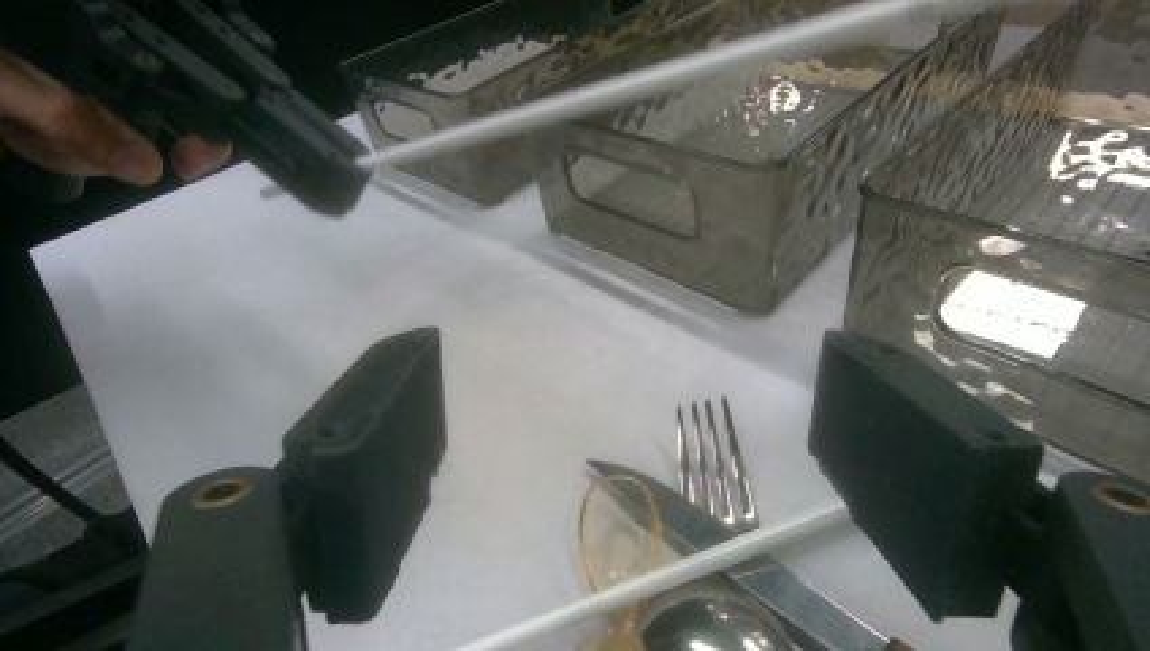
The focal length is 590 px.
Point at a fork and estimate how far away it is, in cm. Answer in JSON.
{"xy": [711, 467], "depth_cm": 21.5}
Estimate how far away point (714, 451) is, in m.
0.221
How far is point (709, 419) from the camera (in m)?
0.231
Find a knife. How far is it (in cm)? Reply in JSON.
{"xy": [817, 619], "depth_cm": 16.6}
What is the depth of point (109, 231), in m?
0.456
